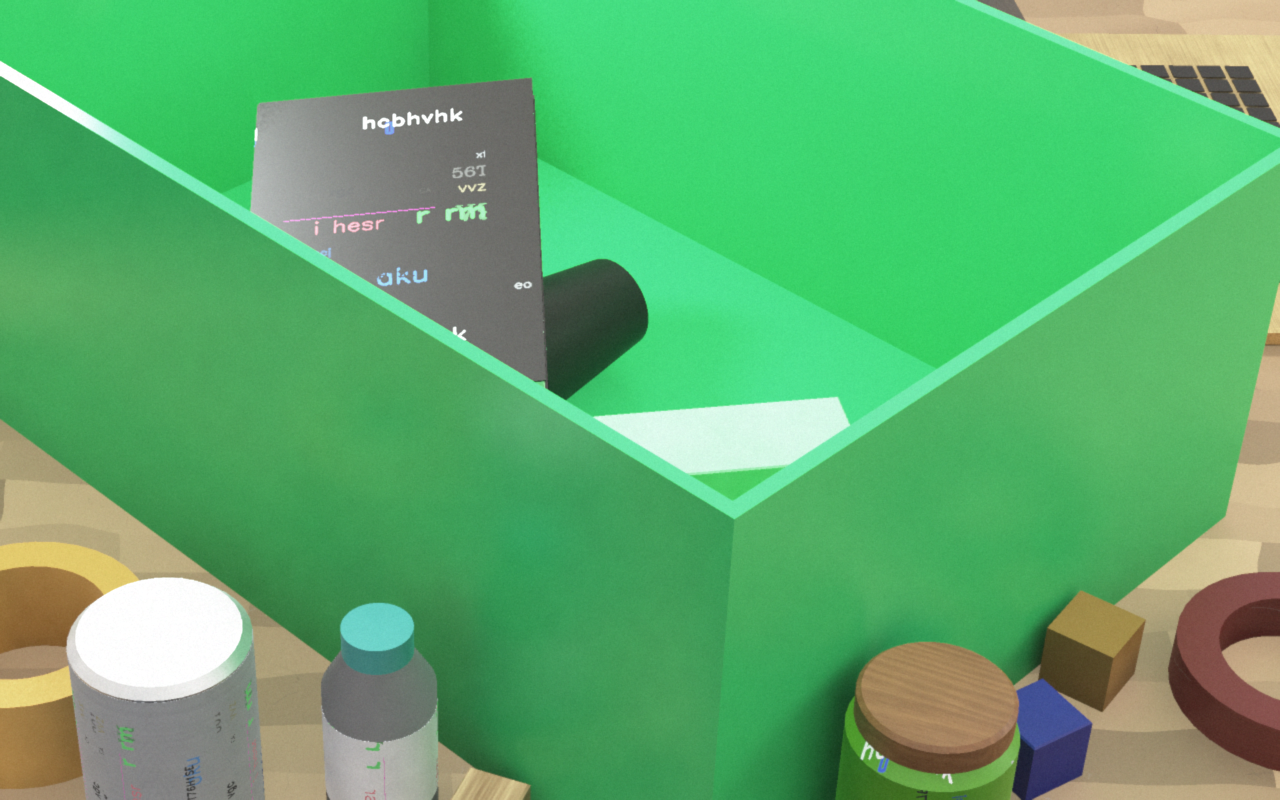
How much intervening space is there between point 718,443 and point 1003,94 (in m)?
0.24

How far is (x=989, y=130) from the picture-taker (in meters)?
1.24

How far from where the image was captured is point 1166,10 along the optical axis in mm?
1714

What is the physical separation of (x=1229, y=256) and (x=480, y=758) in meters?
0.41

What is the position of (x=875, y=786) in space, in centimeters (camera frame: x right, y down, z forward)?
(9.4, 15.4, 97.0)

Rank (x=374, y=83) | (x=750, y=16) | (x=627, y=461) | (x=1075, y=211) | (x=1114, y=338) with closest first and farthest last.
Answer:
(x=627, y=461) < (x=1114, y=338) < (x=1075, y=211) < (x=750, y=16) < (x=374, y=83)

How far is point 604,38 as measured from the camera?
1419mm

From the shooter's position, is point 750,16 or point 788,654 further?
point 750,16

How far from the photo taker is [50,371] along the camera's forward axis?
121.0cm

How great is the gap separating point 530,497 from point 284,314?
0.15 m

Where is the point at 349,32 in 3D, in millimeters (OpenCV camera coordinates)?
(-177, -224, 1480)

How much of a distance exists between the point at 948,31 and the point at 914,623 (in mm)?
351

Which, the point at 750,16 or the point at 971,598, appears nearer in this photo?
the point at 971,598

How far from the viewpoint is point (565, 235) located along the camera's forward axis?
56.53 inches

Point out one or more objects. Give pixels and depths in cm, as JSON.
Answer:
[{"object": "jar", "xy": [930, 727], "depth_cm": 95.9}, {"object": "bottle", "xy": [379, 711], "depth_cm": 99.6}]

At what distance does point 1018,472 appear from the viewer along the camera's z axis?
40.88 inches

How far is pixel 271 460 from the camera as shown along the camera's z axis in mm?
1093

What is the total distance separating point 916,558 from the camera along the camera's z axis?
1.00m
